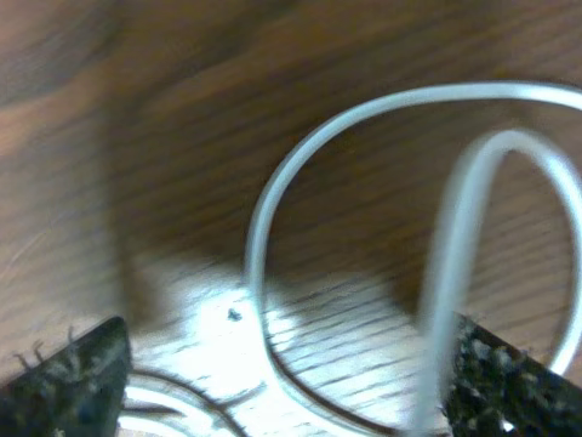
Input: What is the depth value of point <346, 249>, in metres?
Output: 0.097 m
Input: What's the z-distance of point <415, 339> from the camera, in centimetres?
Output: 10.4 cm
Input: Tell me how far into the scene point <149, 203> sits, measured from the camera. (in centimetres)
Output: 9.3 cm
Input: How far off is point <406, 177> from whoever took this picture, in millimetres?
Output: 92 mm
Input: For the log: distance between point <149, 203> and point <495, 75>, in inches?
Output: 3.3 in
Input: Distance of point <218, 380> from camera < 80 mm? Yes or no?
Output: no
